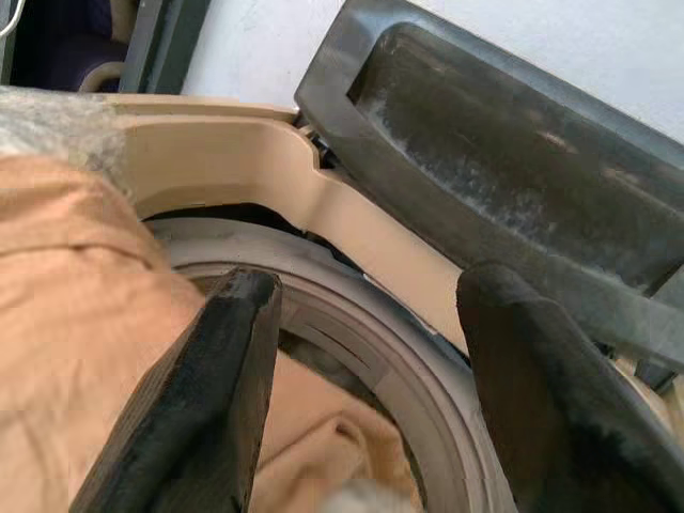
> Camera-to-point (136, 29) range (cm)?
70.9cm.
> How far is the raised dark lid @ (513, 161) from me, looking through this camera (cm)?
38.5cm.
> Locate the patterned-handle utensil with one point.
I'd need a view that shows the patterned-handle utensil, and this one doesn't.
